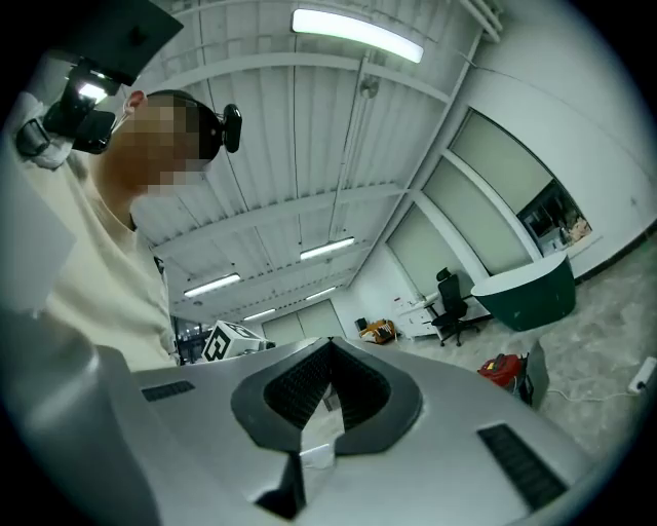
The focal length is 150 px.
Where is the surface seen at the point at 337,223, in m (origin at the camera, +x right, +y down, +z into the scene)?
(0.154, -0.819, 3.103)

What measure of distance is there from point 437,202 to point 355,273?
3845mm

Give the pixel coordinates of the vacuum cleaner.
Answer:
(505,370)

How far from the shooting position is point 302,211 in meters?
2.136

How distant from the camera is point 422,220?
112.27 inches

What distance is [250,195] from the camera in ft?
5.913

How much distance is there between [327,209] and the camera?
2.615 meters

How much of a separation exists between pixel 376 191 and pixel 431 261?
6.093ft

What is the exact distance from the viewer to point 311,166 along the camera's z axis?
1.808 m

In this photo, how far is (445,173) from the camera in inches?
79.42

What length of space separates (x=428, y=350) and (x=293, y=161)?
3.579m

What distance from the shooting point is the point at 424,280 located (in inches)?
128.65

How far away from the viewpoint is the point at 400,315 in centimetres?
343.8

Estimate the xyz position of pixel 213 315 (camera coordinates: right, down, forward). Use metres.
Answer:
(-3.746, 1.681, 4.170)

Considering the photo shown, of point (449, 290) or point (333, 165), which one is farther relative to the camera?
point (449, 290)

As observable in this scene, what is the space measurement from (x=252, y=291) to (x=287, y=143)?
3775 millimetres

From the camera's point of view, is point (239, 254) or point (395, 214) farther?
point (395, 214)

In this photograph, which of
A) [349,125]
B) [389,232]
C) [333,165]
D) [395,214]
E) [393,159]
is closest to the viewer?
[349,125]
